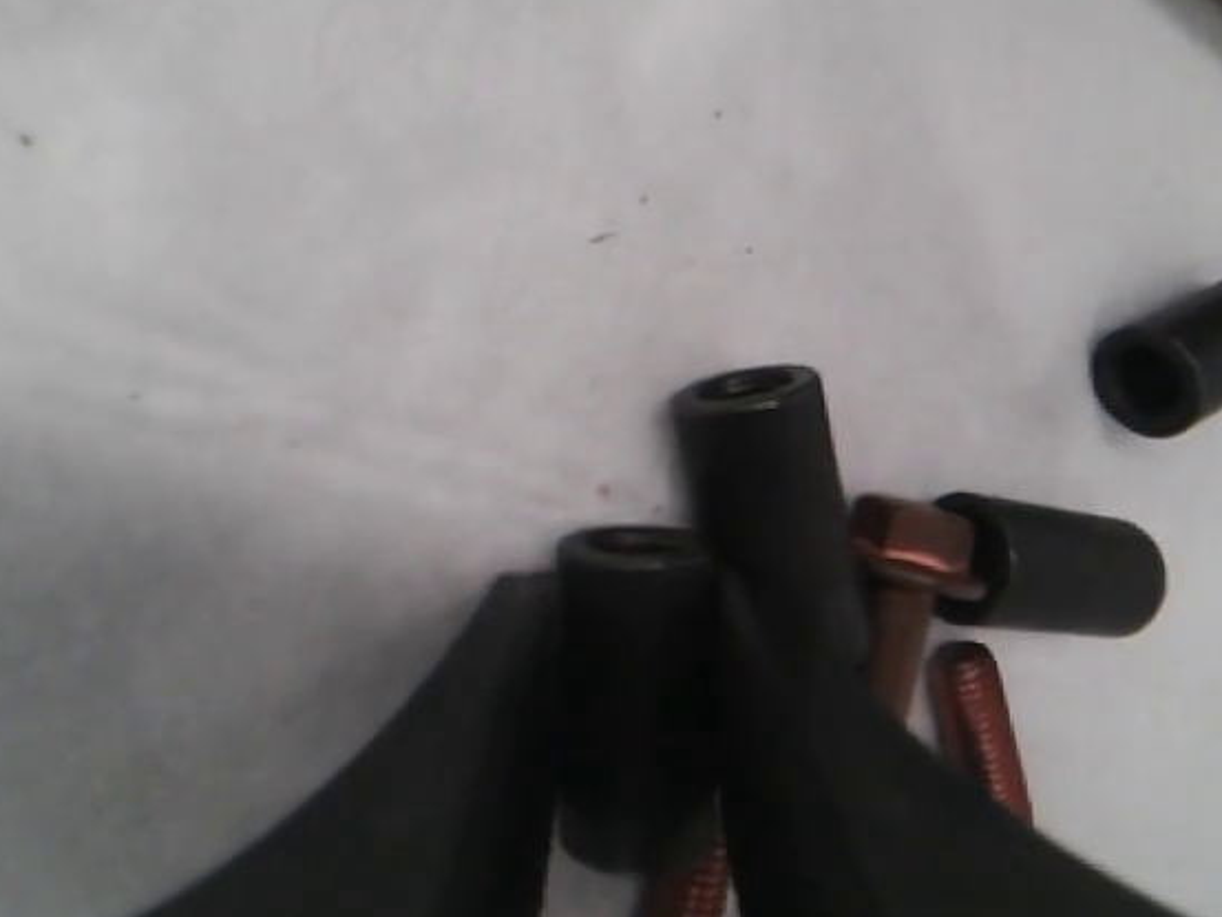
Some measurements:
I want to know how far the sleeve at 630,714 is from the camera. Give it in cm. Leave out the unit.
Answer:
11
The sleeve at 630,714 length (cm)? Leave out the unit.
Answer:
3
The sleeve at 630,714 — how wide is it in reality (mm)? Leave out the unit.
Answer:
14
